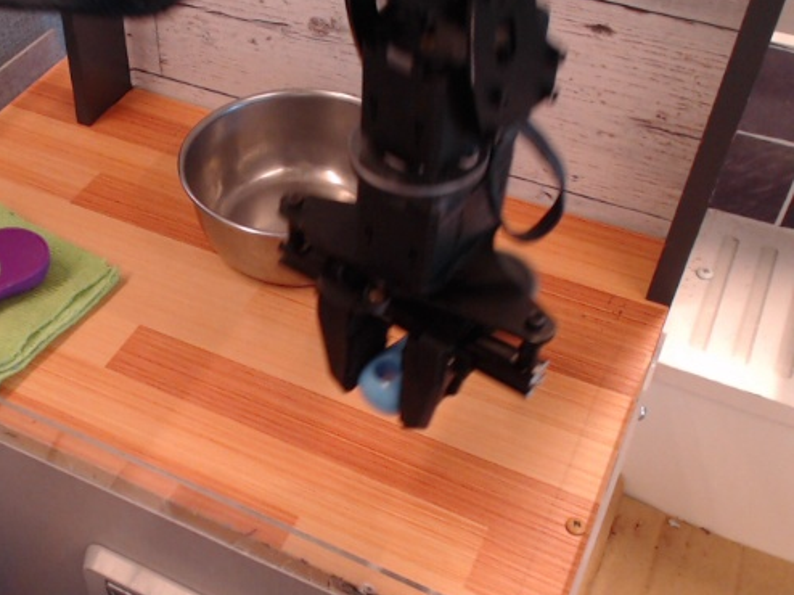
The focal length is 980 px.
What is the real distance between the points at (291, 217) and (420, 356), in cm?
6.4
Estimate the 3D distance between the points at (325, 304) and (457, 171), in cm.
8.0
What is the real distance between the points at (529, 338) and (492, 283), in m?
0.02
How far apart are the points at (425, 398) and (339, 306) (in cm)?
4.2
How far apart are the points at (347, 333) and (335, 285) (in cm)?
2.0
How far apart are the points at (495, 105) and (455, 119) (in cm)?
1.1
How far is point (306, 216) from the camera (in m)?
0.33
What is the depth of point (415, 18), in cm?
26.3
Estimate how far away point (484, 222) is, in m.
0.31
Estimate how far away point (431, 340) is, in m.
0.31
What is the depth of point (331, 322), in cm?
33.7
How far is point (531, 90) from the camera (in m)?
0.26
